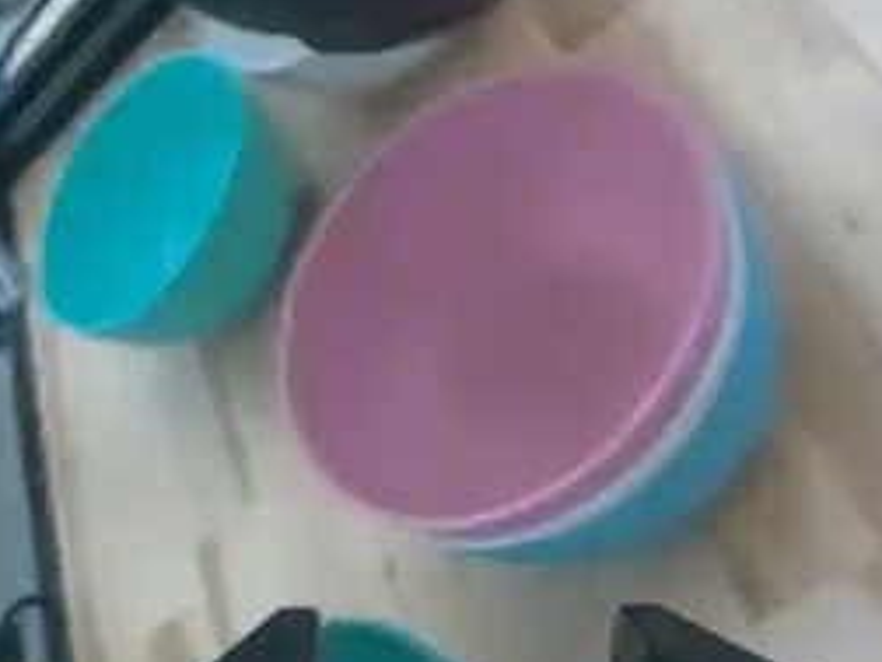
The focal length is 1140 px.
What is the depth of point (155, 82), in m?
0.577
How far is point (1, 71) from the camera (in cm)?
81.8
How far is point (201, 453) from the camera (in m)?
0.570
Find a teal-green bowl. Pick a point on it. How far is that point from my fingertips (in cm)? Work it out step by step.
Where the fingertips would meet: at (465, 645), depth: about 10.9 cm
Teal-green bowl: at (180, 183), depth: about 60.3 cm
Forward = object depth - fingertip depth = 60.3 - 10.9 = 49.4 cm
Right of the fingertips: about -10.3 cm
Down from the fingertips: about -16.0 cm
Distance = sqrt(forward^2 + right^2 + down^2) = sqrt(49.4^2 + (-10.3)^2 + (-16.0)^2) = 52.9 cm
